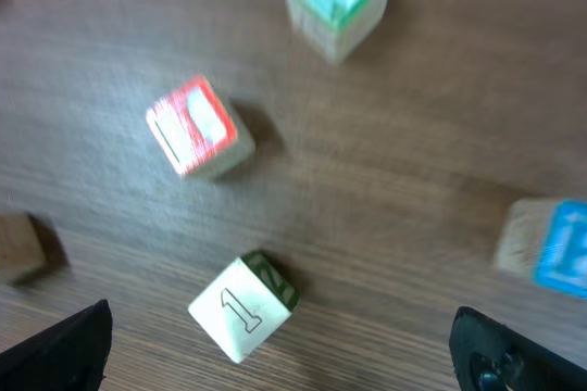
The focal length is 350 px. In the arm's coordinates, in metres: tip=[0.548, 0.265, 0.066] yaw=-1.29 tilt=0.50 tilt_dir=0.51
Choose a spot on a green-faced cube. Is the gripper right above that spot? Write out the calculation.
Green-faced cube: pixel (242, 307)
Where the gripper would land: (300, 279)
Gap right in the image ≈ -0.020 m
Gap up in the image ≈ -0.007 m
Image right, in the arm's axes = (cos(yaw), sin(yaw)) = (cos(-1.29), sin(-1.29)) = (0.277, -0.961)
Image up, in the arm's axes = (-sin(yaw), cos(yaw)) = (0.961, 0.277)
Move = gap right × image right + gap up × image up = -0.020 × (0.277, -0.961) + (-0.007) × (0.961, 0.277) = (-0.012, 0.017) m
Target = tip + move = (0.548, 0.265) + (-0.012, 0.017) = (0.536, 0.282) m
Distance to move = √((-0.012)² + 0.017²) = 0.021 m
Lined up (within 0.02 m)? 0.021 ≥ 0.02, so no
